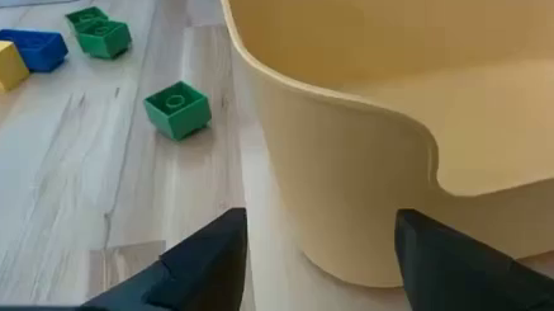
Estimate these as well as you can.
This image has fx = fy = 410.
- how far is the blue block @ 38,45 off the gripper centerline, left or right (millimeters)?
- left 208 millimeters
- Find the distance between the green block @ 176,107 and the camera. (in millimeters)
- roughly 251 millimeters
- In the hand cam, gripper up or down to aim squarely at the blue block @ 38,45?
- up
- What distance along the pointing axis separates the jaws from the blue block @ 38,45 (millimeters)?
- roughly 238 millimeters
